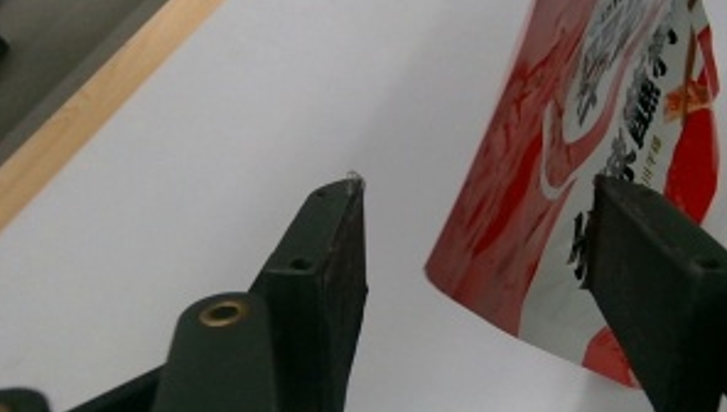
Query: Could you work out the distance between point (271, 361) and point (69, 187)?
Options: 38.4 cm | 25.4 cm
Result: 38.4 cm
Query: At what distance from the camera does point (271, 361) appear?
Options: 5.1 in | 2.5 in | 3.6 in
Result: 2.5 in
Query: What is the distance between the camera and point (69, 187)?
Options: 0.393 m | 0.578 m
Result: 0.393 m
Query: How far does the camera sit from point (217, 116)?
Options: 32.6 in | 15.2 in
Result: 15.2 in
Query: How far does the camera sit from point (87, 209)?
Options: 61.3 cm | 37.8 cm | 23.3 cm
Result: 37.8 cm
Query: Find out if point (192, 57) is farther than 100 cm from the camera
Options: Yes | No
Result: No
